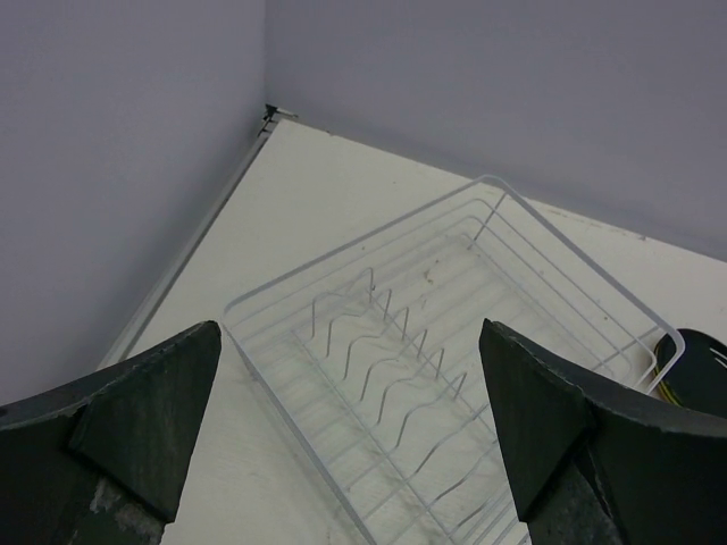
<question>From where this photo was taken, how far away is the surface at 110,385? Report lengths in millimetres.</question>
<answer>It's 88 millimetres away.</answer>
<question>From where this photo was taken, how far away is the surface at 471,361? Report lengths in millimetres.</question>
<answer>It's 549 millimetres away.</answer>
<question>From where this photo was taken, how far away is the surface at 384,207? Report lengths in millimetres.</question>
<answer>It's 677 millimetres away.</answer>
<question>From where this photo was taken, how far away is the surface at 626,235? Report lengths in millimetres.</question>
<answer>It's 745 millimetres away.</answer>
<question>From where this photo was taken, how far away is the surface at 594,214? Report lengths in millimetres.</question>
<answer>It's 766 millimetres away.</answer>
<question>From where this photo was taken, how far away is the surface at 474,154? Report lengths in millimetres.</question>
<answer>It's 735 millimetres away.</answer>
